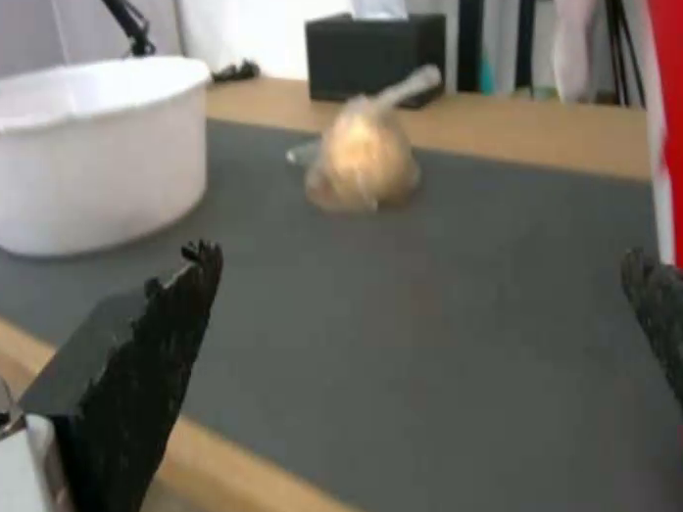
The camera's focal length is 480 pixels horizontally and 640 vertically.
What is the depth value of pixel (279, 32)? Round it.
98 cm
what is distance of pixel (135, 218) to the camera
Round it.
43 cm
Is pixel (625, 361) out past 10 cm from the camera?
yes
